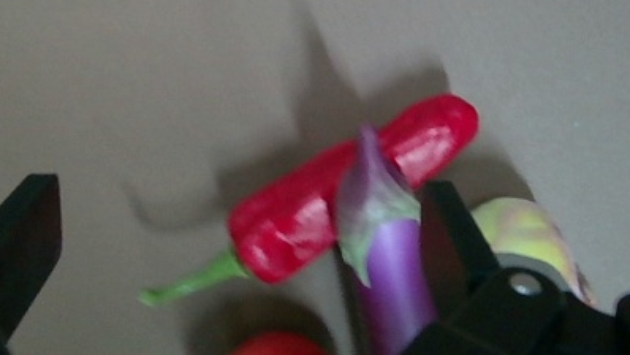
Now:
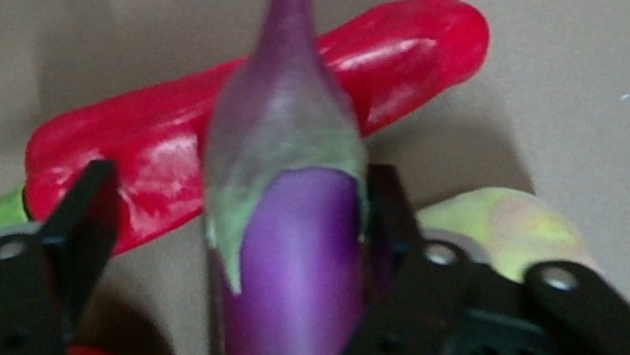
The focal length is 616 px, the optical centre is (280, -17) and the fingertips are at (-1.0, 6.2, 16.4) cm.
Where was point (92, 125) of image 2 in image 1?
[263, 207]
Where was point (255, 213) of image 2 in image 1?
[371, 247]
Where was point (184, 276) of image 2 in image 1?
[324, 278]
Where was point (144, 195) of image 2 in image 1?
[302, 241]
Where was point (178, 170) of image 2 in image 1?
[317, 223]
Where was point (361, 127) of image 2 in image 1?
[415, 191]
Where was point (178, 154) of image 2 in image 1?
[315, 214]
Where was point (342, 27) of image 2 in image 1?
[392, 123]
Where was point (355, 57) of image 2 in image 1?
[404, 143]
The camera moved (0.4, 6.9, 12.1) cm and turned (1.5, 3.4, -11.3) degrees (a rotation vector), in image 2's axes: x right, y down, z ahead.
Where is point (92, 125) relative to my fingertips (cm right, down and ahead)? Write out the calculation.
Same point in image 1: (263, 207)
Lens distortion: small
Without the rotation = (263, 207) rotated by (-1.5, -3.4, 11.3) degrees = (180, 215)
Shift in y = 215 - 125 = 90 px
Pixels from centre = 215 - (-17) = 232 px
Depth = (focal length * move down - pixels from centre * move ahead) / shift = (616 * 6.9 - 232 * 12.1) / 90 = (4250.4 - 2807.2) / 90 = 1443.2 / 90 = 16.0 cm
Right of the camera = (x - centre x) * depth / focal length = (92 - 280) * 16.0 / 616 = -4.9 cm
Down from the camera = (y - centre y) * depth / focal length = (125 - (-17)) * 16.0 / 616 = 3.7 cm
From the fingertips = (right, down, depth) - fingertips = (-4.9, 3.7, 16.0) - (-1.0, 6.2, 16.4) = (-3.9, -2.5, -0.4) cm
Between the fingers? no
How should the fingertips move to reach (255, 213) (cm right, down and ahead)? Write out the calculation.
Same point in image 1: (371, 247)
Lens distortion: small
Without the rotation = (371, 247) rotated by (-1.5, -3.4, 11.3) degrees = (280, 274)
Shift in y = 274 - 213 = 61 px
Pixels from centre = 274 - (-17) = 291 px
Depth = (focal length * move down - pixels from centre * move ahead) / shift = (616 * 6.9 - 291 * 12.1) / 61 = (4250.4 - 3521.1) / 61 = 729.3 / 61 = 12.0 cm
Right of the camera = (x - centre x) * depth / focal length = (255 - 280) * 12.0 / 616 = -0.5 cm
Down from the camera = (y - centre y) * depth / focal length = (213 - (-17)) * 12.0 / 616 = 4.5 cm
From the fingertips = (right, down, depth) - fingertips = (-0.5, 4.5, 12.0) - (-1.0, 6.2, 16.4) = (0.5, -1.7, -4.4) cm
Between the fingers? no
